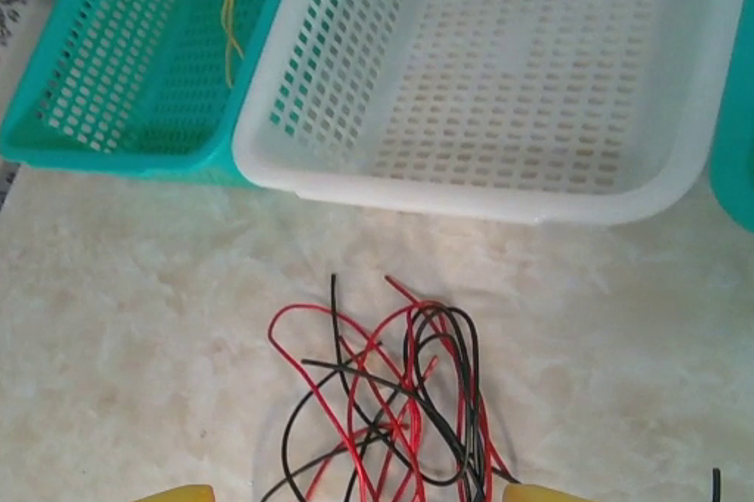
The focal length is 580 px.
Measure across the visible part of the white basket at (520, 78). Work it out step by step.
Actual size ≈ 26.2 cm
Edge pixels: (254, 79), (723, 79)
Apparent size = 723 - 254 = 469 px
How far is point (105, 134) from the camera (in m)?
0.558
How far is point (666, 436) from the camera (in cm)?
31.0
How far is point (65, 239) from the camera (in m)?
0.582
